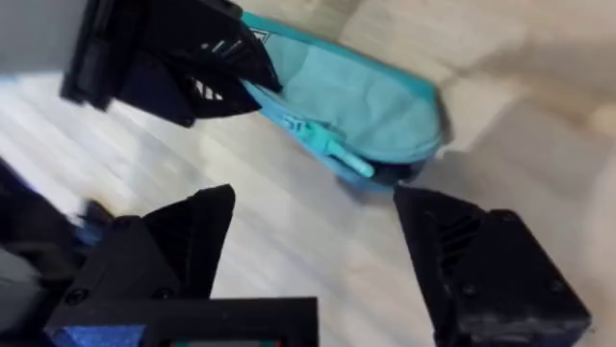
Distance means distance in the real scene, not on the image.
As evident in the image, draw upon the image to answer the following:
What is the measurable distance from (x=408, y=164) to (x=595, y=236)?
0.16 meters

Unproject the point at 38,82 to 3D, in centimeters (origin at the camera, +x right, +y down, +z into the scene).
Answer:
(-41.2, -13.0, 53.0)

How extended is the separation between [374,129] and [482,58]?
11.3 centimetres

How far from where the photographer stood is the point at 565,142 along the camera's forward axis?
26.5 centimetres

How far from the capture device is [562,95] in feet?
0.85

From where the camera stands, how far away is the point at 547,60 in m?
0.26

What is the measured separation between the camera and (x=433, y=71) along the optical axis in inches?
11.57

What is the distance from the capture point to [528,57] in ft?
0.86

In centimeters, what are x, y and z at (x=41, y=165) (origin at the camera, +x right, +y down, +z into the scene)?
(-43.6, -0.5, 56.6)

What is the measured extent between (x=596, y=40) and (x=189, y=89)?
0.933ft

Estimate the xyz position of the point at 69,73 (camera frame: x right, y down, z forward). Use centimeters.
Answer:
(-14.0, -5.5, 20.3)

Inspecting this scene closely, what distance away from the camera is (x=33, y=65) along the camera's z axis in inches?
7.07

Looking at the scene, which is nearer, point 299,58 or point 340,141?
point 340,141

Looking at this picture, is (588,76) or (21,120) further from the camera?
(21,120)

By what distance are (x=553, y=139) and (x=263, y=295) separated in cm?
33.5

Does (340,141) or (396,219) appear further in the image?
(396,219)

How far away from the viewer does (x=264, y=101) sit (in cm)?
25.8

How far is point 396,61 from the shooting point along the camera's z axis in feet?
1.00

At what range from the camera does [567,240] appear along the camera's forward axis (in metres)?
0.28

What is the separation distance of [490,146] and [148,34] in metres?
0.26

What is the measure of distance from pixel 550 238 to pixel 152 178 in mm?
442

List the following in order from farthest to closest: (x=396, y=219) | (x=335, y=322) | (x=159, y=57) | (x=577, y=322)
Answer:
(x=335, y=322), (x=396, y=219), (x=159, y=57), (x=577, y=322)

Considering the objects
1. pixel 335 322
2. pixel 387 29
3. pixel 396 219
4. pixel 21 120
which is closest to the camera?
pixel 387 29
